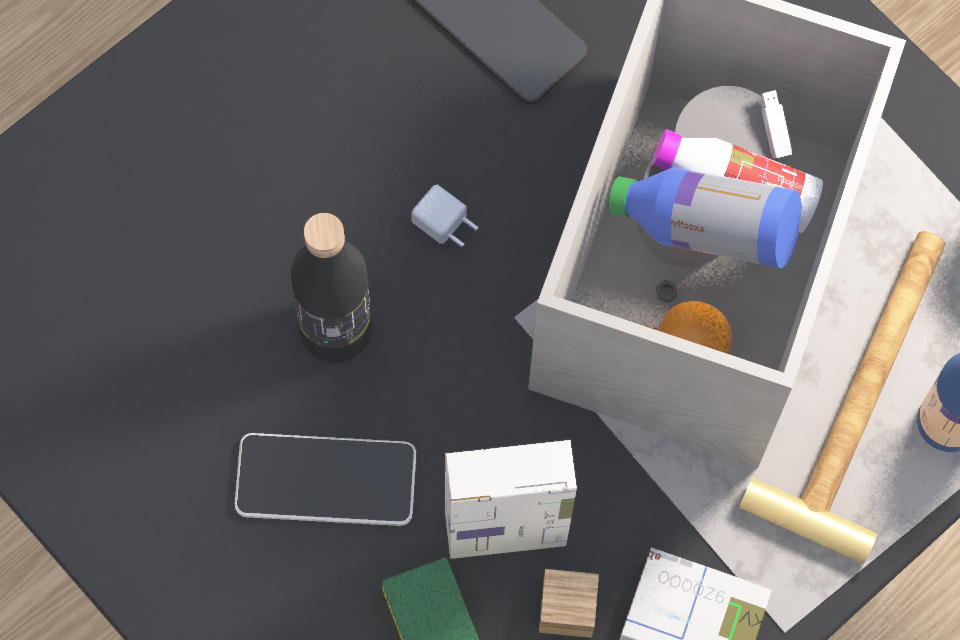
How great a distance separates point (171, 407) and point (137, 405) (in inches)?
1.11

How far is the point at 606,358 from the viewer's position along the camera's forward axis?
204.0 cm

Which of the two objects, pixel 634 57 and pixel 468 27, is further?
pixel 468 27

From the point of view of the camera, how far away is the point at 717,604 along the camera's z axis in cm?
210.3

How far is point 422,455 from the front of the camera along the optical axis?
2.166 m

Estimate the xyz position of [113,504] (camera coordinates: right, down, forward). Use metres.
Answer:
(-0.299, 0.150, 2.149)

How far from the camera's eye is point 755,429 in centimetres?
207.6

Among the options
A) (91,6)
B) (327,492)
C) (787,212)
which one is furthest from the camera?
(91,6)

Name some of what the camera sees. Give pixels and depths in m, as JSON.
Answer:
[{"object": "box", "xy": [509, 498], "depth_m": 1.976}, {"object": "hammer", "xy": [851, 421], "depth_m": 2.151}]

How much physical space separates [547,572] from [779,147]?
1.270 ft

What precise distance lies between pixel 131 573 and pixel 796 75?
2.213 feet

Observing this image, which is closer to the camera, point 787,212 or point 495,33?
point 787,212

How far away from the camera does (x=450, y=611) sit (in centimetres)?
209.7

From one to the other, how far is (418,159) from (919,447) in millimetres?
486

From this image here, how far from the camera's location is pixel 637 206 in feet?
6.729

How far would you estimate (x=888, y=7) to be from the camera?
3.242 metres

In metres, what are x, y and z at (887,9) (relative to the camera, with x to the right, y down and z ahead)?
(0.501, -0.382, 3.241)

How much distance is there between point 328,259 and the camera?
1.998 m
